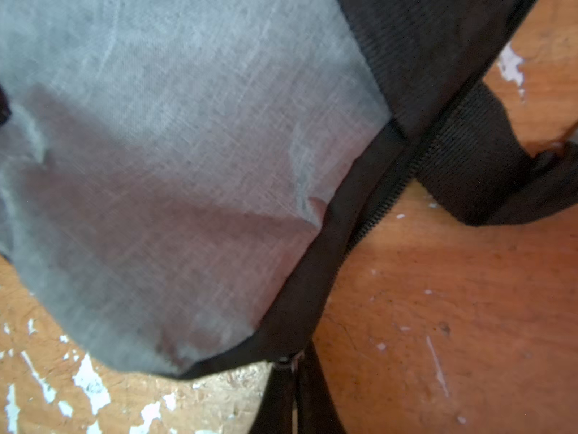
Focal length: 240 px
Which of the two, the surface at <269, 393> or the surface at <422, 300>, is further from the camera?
surface at <422, 300>
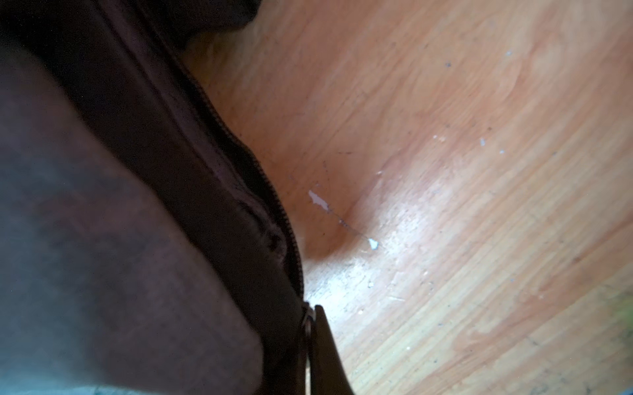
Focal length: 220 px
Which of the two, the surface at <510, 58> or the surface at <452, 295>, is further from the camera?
surface at <452, 295>
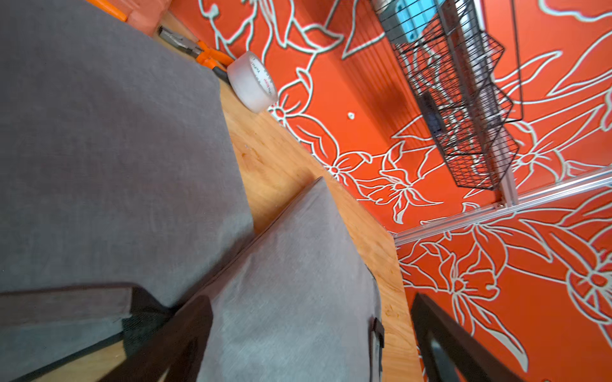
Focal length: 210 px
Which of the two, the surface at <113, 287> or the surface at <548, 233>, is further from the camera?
surface at <548, 233>
